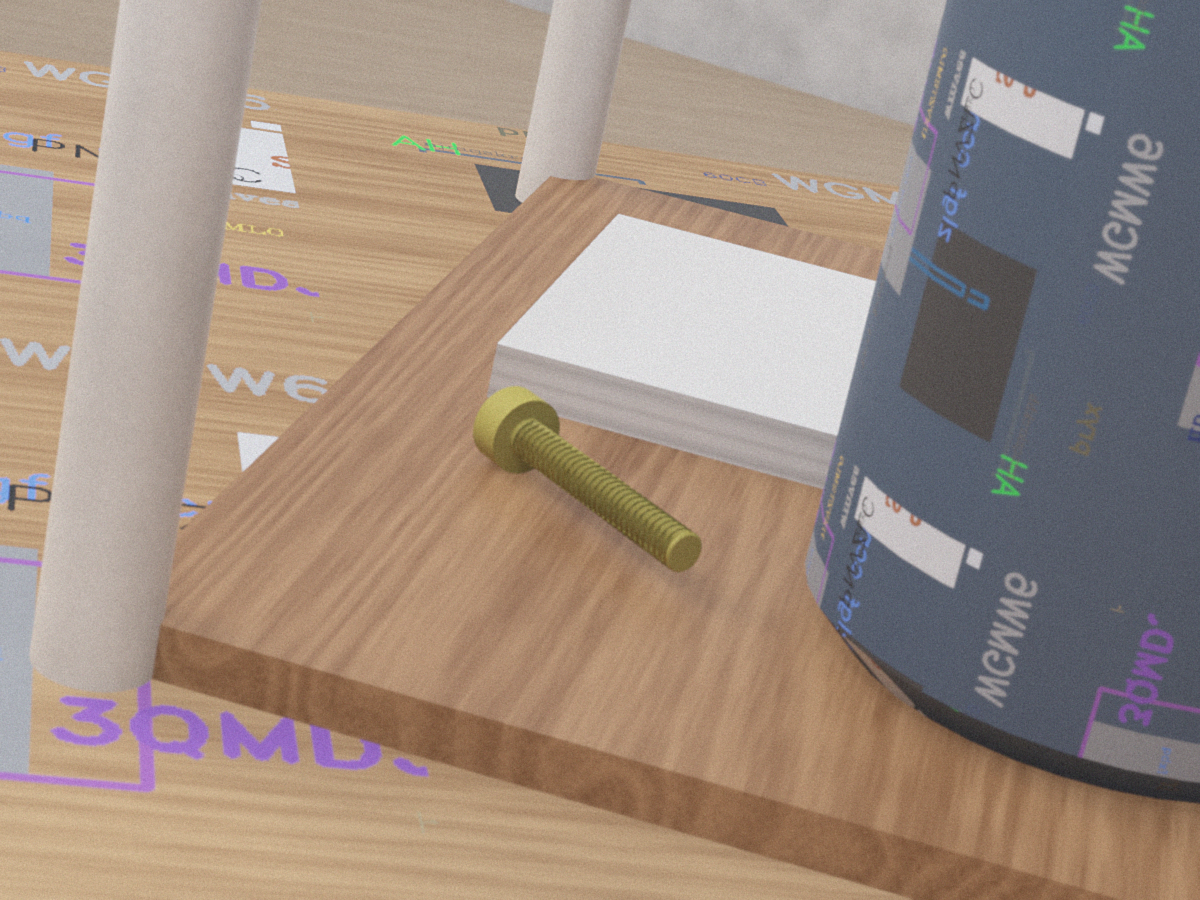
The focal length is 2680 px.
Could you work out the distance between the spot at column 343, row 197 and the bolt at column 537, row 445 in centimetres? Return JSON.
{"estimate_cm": 15.4}

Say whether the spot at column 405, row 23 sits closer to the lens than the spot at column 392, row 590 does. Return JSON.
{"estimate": false}

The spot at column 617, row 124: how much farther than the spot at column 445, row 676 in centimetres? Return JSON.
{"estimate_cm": 296.0}

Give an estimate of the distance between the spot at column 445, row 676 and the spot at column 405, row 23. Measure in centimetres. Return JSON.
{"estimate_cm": 329.4}

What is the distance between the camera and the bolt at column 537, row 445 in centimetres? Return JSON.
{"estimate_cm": 37.6}

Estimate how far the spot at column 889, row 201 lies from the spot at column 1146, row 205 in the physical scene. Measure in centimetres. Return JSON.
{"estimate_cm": 29.9}

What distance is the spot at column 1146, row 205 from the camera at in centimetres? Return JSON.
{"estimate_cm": 29.9}

